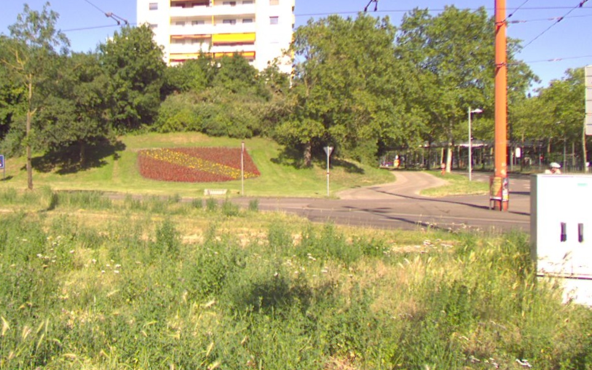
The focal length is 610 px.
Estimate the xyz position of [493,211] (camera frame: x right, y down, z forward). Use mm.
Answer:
(7363, 950, 25551)

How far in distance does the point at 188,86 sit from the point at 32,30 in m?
33.8

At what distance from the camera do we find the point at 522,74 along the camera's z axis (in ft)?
250

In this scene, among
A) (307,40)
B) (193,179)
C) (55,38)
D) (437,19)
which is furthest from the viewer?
(437,19)

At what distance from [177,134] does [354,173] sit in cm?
1542

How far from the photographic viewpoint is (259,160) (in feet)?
162

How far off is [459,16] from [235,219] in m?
62.6

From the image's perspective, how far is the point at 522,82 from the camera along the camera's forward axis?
76745 mm

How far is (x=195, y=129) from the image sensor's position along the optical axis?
53.4 metres

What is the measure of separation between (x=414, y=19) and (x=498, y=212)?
55111mm

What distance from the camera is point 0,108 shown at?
50696 millimetres

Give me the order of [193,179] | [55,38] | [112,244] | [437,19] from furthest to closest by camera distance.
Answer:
1. [437,19]
2. [193,179]
3. [55,38]
4. [112,244]

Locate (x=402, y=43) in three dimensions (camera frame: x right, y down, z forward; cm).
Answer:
(1222, -1627, 7531)

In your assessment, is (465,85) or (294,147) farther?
(465,85)

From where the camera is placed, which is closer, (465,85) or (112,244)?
(112,244)

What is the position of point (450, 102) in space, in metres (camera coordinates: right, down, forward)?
(16.63, -8.91, 72.11)

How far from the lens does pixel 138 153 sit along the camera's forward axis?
161 ft

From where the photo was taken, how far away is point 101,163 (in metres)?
46.8

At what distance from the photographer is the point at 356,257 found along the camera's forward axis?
871 cm

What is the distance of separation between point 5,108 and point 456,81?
51011mm

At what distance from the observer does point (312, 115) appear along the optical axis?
153 feet

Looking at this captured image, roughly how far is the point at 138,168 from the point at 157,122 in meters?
7.56

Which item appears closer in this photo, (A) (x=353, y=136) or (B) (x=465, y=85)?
(A) (x=353, y=136)
